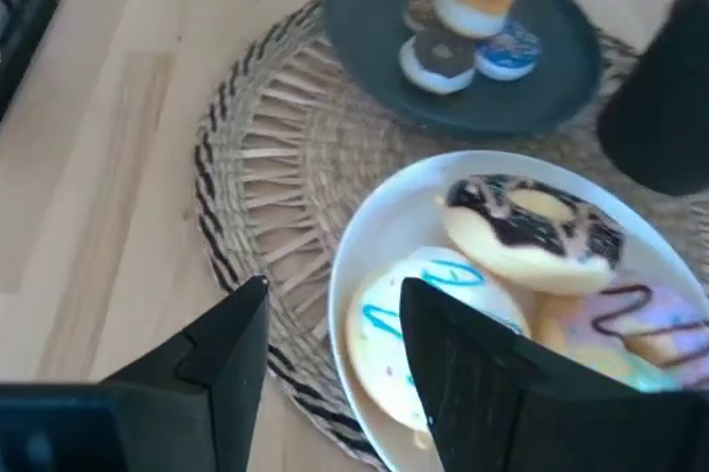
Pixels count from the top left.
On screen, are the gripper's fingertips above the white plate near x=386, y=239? No.
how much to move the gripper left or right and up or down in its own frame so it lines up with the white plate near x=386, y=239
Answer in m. Right by 0.036 m and down by 0.031 m.
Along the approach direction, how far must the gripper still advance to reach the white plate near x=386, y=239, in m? Roughly 0.120 m.
